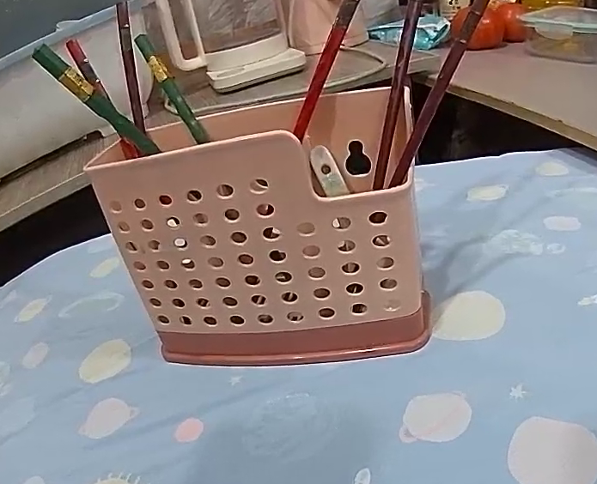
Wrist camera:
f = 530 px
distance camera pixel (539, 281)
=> It's about 0.34m away.
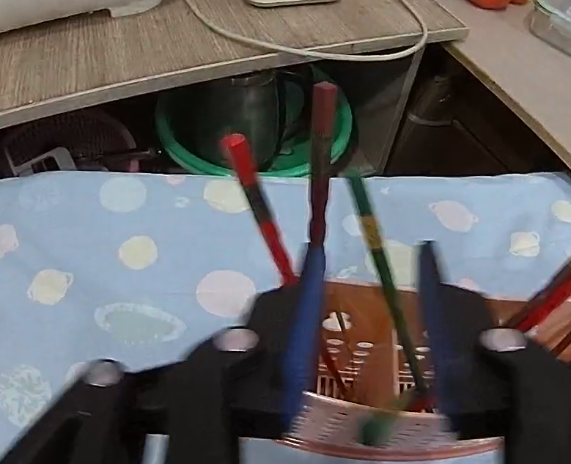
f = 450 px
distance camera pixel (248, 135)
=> It's about 0.73m away.
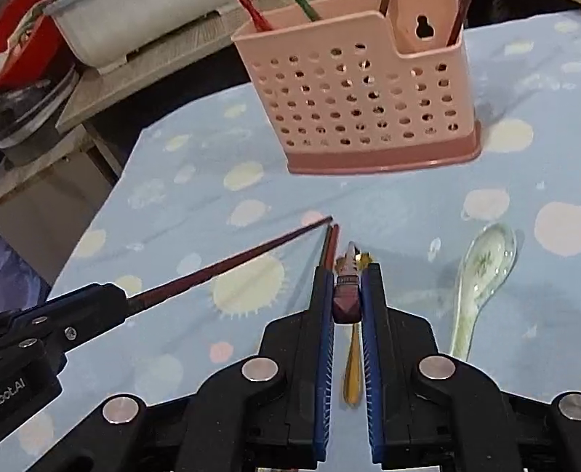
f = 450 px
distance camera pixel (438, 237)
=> It's about 0.32m away.
